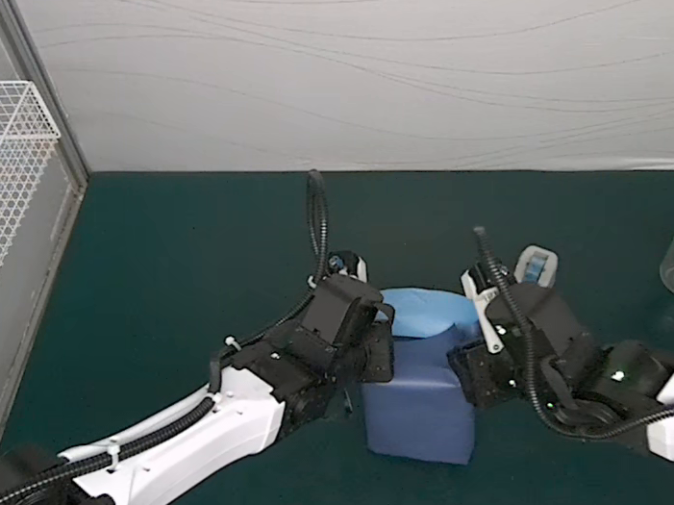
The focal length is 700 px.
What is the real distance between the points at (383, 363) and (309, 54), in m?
0.55
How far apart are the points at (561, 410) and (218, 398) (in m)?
0.28
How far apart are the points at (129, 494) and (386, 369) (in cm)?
36.3
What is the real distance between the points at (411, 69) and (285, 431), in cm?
67.8
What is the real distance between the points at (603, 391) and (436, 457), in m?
0.37
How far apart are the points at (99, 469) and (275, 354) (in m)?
0.20
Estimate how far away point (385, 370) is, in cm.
78.3
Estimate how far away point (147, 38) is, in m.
1.06
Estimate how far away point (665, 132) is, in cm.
121.9
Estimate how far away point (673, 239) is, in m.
1.04
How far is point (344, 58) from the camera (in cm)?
110.3
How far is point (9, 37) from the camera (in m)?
1.03
